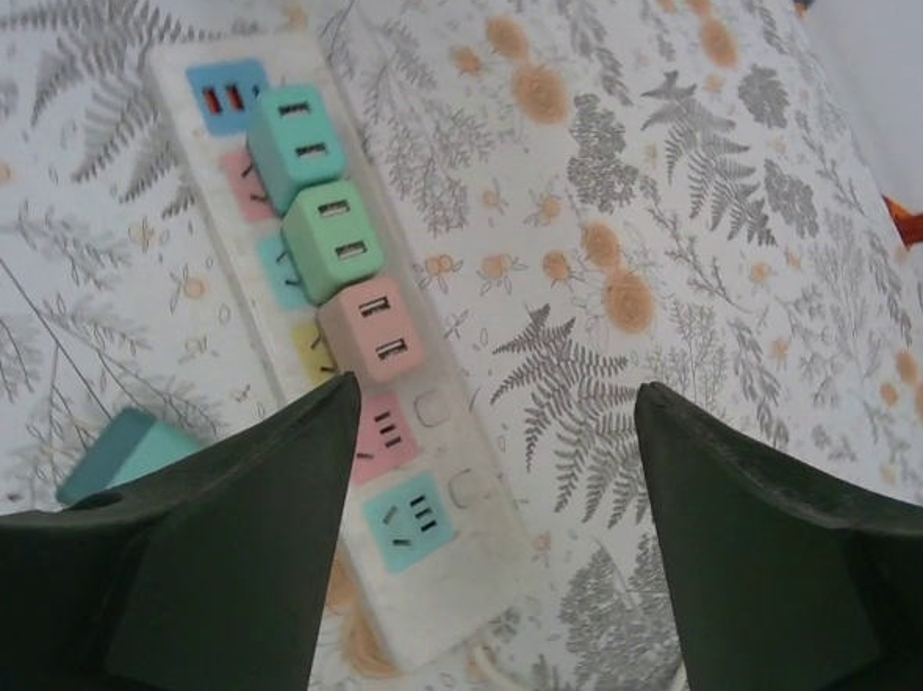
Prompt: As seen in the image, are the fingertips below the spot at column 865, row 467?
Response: no

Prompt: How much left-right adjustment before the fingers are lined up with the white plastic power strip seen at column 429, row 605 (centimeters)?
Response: 3.1 centimeters left

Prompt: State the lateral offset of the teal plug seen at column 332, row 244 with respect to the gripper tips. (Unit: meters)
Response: 0.066 meters left

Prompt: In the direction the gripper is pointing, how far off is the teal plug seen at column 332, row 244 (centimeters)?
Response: 9.4 centimeters

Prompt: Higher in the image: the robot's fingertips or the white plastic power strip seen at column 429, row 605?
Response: the robot's fingertips

